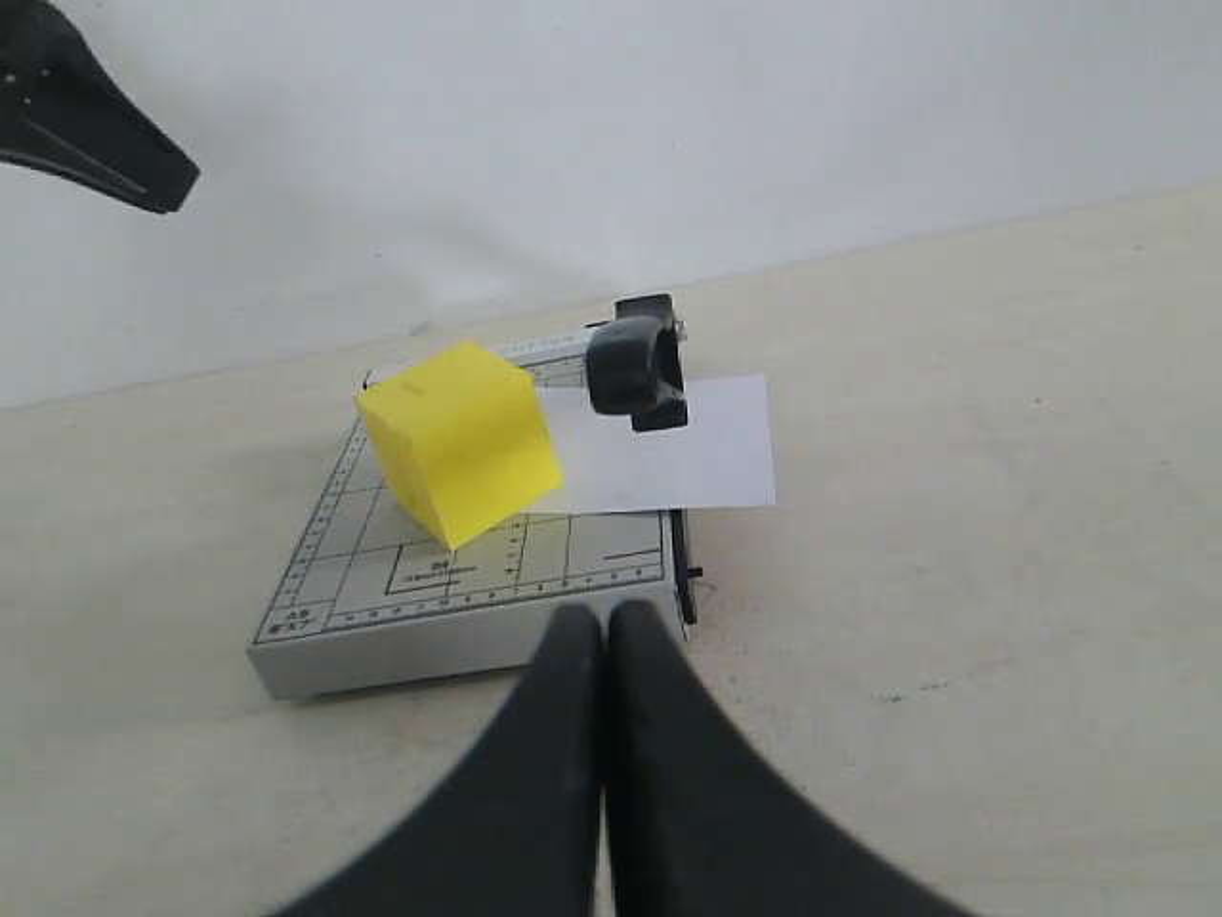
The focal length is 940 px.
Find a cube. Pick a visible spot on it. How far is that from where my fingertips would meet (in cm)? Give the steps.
Where the fingertips would meet: pixel (603, 668), depth ≈ 12.0 cm
Cube: pixel (455, 425), depth ≈ 38.9 cm
Forward = object depth - fingertip depth = 38.9 - 12.0 = 26.9 cm
Right of the fingertips ≈ -6.3 cm
Down from the fingertips ≈ -2.9 cm
Straight-line distance = √(forward² + right² + down²) = √(26.9² + (-6.3)² + (-2.9)²) = 27.8 cm
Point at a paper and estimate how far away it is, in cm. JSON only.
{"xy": [707, 463], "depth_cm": 42.1}
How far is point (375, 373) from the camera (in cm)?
57.6
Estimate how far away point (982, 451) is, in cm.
44.6
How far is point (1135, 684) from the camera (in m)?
0.32
